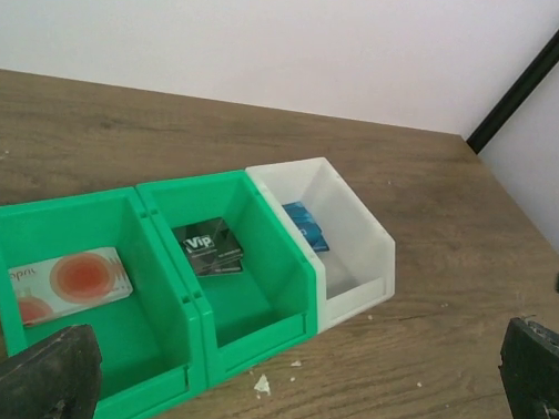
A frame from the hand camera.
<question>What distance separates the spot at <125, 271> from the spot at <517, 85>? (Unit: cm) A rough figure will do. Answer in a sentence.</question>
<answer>From the spot at <125, 271> to the spot at <517, 85> it is 83 centimeters.</answer>
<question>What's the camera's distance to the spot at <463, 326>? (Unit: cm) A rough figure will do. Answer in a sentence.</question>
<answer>The distance between the lens and the spot at <463, 326> is 54 centimeters.</answer>
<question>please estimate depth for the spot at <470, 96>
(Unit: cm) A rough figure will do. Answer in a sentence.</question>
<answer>From the lens, the spot at <470, 96> is about 86 centimeters away.</answer>
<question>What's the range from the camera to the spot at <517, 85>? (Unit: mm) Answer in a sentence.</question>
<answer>The distance between the lens and the spot at <517, 85> is 859 millimeters.</answer>
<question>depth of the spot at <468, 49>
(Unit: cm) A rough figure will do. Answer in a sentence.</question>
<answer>From where the picture was taken, the spot at <468, 49> is about 76 centimeters away.</answer>
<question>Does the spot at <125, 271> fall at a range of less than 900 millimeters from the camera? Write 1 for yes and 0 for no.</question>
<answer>1</answer>
